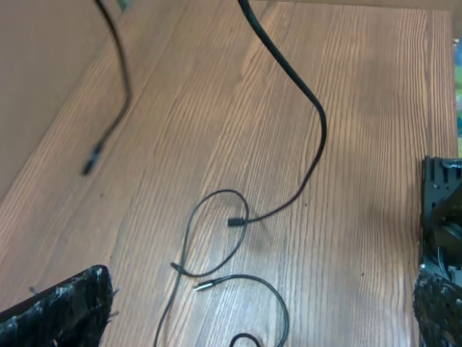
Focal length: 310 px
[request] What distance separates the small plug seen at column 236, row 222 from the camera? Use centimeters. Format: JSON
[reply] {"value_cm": 52.0}
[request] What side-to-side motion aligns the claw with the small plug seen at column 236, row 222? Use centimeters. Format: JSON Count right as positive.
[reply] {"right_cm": -5.3}
